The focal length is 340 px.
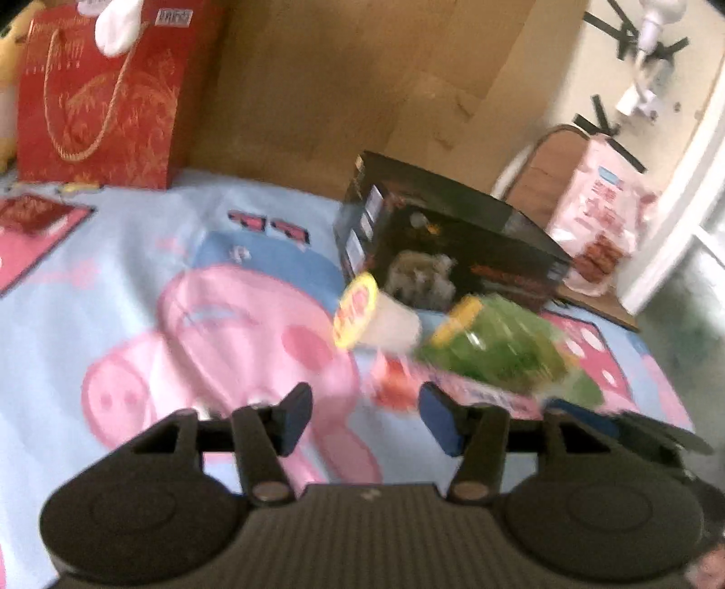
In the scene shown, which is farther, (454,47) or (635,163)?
(635,163)

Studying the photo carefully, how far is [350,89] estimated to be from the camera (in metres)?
0.332

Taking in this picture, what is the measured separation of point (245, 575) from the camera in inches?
1.46

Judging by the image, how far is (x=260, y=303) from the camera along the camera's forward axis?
212mm

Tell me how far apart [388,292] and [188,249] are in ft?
0.508

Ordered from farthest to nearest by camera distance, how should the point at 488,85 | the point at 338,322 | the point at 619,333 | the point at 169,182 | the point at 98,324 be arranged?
the point at 619,333 → the point at 488,85 → the point at 169,182 → the point at 338,322 → the point at 98,324

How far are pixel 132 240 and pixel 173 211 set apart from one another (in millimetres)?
58

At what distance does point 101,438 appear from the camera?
4.30 inches

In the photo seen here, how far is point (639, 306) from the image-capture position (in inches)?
21.80

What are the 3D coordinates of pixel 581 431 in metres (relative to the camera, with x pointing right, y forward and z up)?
(0.061, 0.079, -0.035)

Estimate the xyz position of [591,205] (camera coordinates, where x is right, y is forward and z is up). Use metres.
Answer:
(0.310, 0.384, 0.149)

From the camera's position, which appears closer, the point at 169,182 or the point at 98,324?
the point at 98,324

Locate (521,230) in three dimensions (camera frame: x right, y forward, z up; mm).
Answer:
(153, 311, 82)

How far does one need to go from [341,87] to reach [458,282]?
0.267m

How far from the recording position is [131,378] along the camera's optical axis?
0.136m

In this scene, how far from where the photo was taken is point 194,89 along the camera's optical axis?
0.250 metres

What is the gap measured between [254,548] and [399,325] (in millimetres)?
171

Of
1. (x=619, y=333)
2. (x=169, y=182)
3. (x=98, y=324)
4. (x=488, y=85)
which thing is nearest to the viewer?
(x=98, y=324)

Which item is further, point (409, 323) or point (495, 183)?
point (495, 183)

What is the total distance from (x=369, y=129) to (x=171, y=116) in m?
0.237

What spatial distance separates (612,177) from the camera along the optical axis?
35.6 centimetres

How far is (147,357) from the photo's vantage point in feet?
0.487

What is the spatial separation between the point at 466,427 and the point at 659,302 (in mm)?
712
